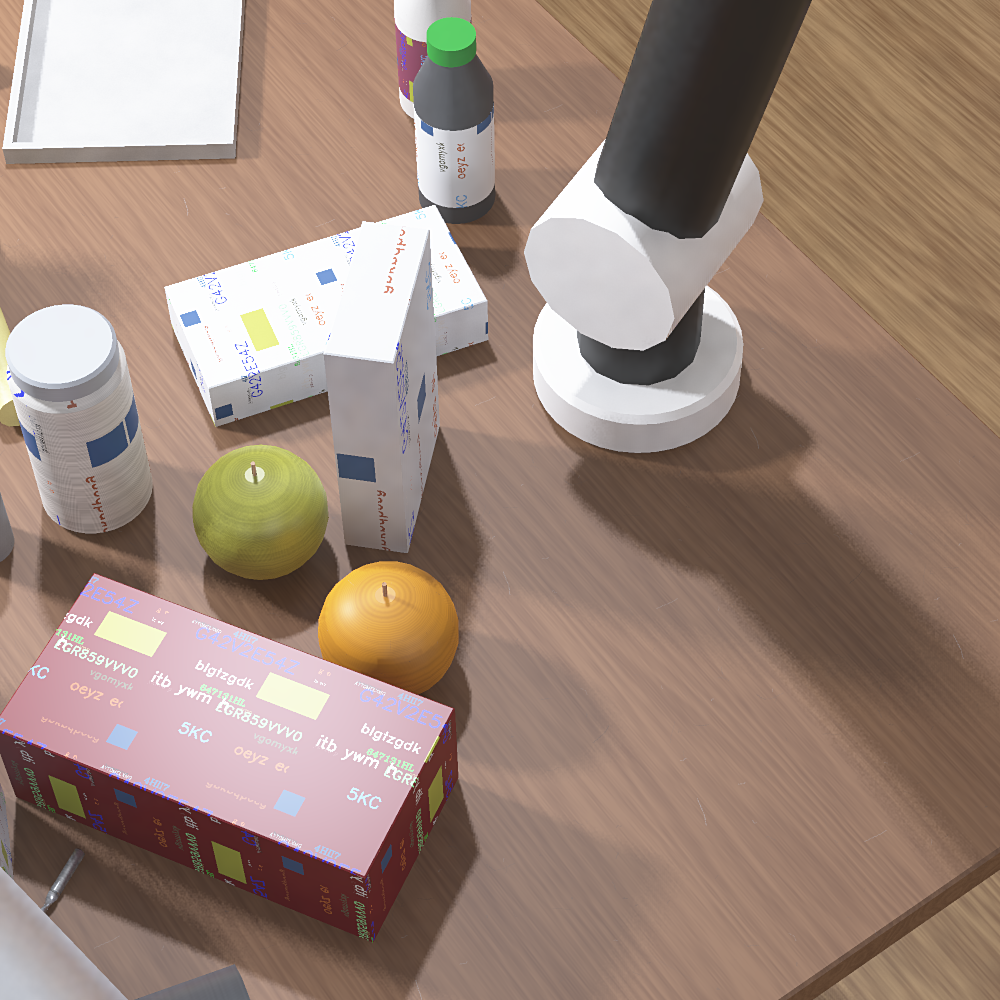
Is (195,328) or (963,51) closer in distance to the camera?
(195,328)

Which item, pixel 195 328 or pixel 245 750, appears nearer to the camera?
pixel 245 750

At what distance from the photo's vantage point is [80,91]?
155.7cm

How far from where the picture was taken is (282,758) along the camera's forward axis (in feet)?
3.827

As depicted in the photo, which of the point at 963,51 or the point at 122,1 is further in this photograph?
the point at 963,51

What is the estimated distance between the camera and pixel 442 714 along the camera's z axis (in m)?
1.181

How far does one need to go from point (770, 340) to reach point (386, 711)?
0.390m

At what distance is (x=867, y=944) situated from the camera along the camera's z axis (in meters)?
1.184

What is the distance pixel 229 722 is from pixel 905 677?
37.7cm

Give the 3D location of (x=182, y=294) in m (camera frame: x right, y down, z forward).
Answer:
(-0.193, -0.125, 1.401)

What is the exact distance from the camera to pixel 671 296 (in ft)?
4.101

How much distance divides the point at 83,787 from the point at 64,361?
0.230 metres

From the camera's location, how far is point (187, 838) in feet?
3.877

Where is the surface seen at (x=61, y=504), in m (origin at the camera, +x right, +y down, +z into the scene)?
(-0.251, 0.003, 1.316)

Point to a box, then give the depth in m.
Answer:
(231, 754), 1.168 m

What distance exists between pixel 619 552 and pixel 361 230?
24.2 cm

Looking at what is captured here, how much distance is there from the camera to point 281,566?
1286mm

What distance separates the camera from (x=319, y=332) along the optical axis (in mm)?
1381
